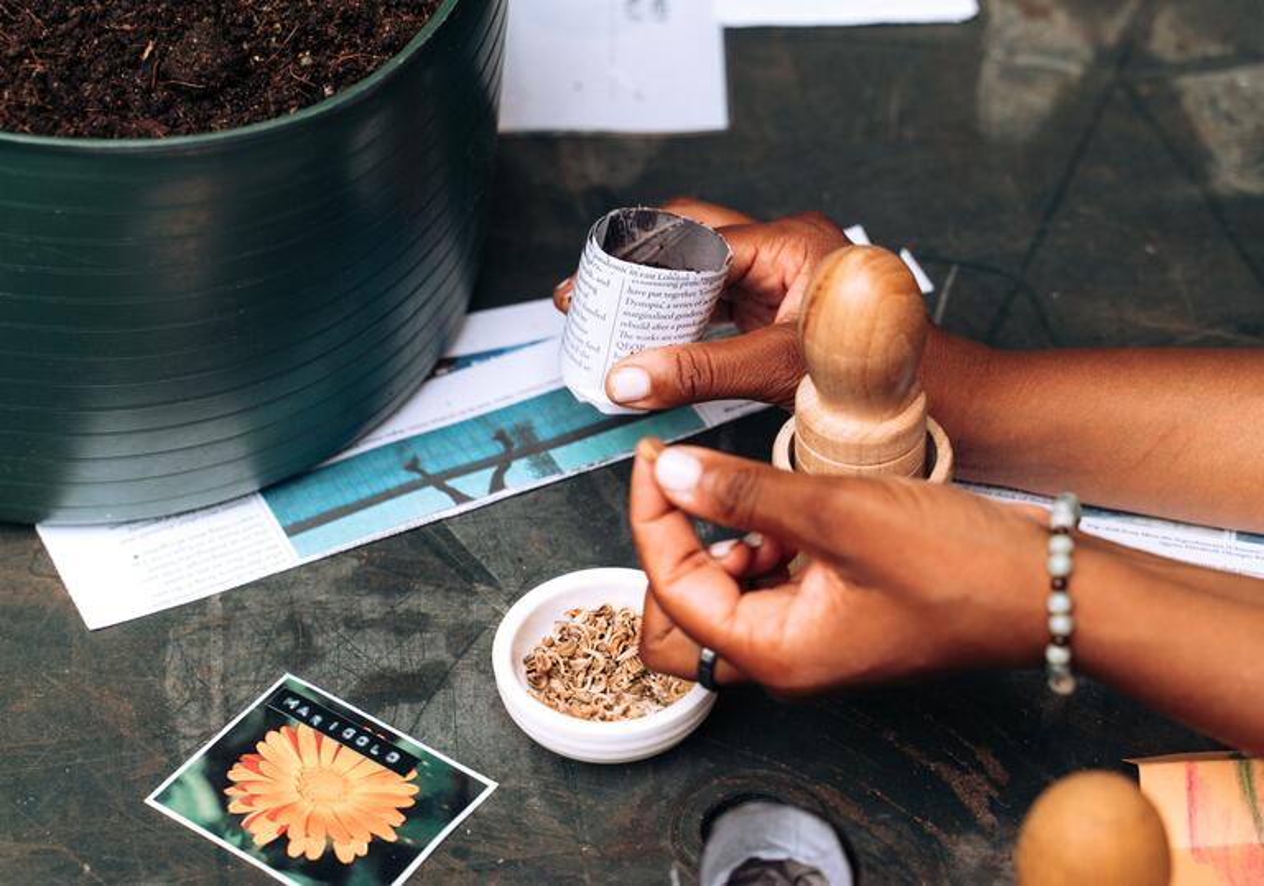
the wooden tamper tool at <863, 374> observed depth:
70 cm.
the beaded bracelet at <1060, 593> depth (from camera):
68 cm.
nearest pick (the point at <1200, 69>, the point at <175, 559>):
The point at <175, 559>.
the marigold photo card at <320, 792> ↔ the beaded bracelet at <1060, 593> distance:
27 cm.
